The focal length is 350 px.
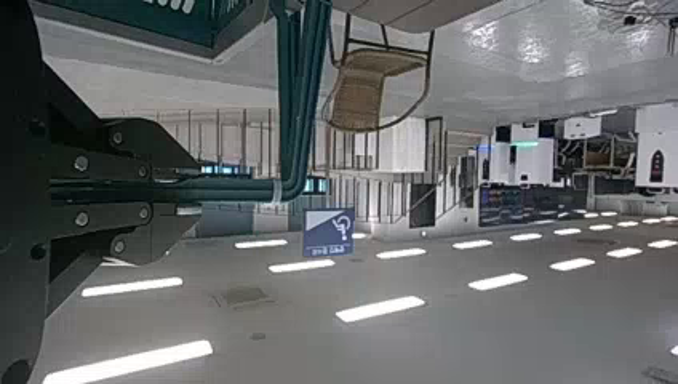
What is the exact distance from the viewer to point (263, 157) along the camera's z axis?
17.695ft

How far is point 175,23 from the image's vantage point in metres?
0.371

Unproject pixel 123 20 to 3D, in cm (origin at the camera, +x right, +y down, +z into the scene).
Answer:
(-21.6, -17.6, 34.2)

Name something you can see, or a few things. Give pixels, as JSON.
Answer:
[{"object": "teal handle bar", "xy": [240, 189]}]

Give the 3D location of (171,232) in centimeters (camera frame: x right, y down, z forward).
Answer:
(-8.4, 1.8, 17.2)

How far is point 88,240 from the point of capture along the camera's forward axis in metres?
0.135

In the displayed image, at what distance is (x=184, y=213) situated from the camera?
7.00 inches

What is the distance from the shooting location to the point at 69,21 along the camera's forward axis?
0.323m

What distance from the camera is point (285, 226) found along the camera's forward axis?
28.467ft

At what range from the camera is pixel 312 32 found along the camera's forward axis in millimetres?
307

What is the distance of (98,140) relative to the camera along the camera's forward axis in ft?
0.452

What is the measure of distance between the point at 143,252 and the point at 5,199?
71 mm
